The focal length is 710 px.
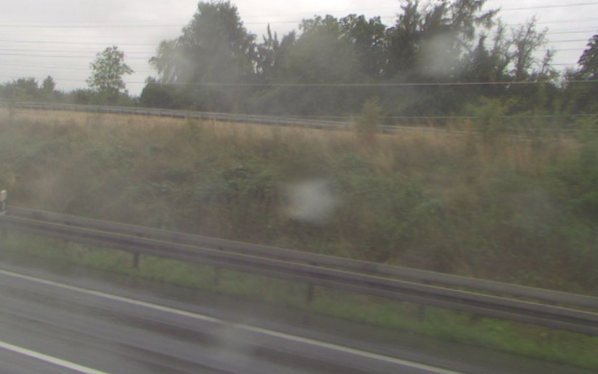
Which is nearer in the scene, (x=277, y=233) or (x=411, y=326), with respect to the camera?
(x=411, y=326)

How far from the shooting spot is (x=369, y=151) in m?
20.9

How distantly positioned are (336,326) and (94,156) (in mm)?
13093

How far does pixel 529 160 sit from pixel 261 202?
22.6ft

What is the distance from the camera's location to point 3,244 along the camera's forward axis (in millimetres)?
15647

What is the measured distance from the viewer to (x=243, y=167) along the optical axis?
19.4 meters

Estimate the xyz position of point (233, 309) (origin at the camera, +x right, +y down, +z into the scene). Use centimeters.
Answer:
(-120, 215, 1286)

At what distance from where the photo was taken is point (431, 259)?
49.3ft

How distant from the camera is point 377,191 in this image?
17.7 metres

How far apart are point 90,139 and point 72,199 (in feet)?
15.6

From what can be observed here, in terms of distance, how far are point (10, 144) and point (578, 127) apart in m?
18.0

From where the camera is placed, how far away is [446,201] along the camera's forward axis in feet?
55.5

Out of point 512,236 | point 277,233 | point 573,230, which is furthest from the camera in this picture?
point 277,233

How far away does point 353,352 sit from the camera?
854 cm

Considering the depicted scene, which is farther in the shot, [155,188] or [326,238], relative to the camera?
[155,188]

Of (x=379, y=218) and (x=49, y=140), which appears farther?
(x=49, y=140)

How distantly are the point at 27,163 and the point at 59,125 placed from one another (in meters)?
2.83

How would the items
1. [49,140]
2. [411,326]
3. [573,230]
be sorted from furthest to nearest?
[49,140], [573,230], [411,326]

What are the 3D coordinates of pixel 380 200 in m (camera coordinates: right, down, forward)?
(1.88, 0.32, 17.11)

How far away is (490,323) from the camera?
13.4m

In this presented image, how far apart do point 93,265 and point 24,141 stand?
39.5 ft

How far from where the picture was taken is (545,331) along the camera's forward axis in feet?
37.3

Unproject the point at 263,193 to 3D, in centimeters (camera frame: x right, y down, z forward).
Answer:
(-98, 16, 1869)
